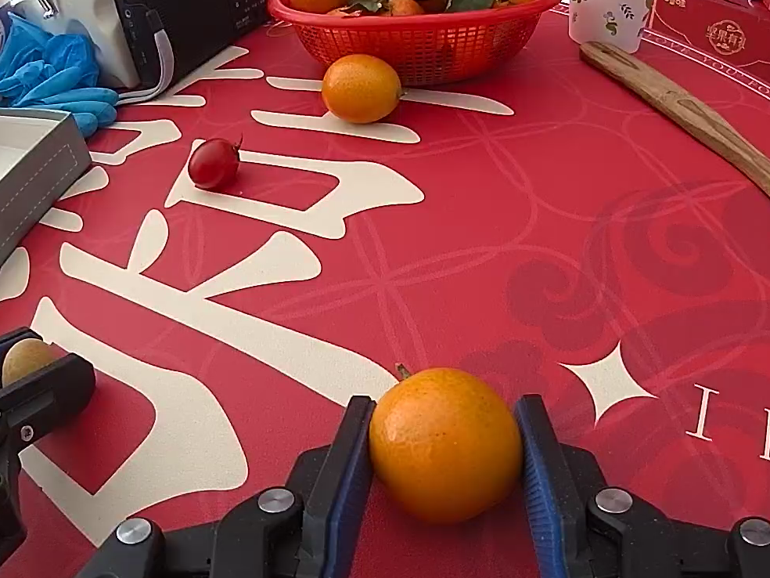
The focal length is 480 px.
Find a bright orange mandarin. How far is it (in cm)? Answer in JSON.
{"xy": [446, 443], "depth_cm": 9.3}
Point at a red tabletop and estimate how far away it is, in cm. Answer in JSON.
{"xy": [638, 251], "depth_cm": 16.7}
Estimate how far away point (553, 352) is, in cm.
14.1
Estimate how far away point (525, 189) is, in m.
0.189
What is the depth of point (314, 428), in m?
0.126
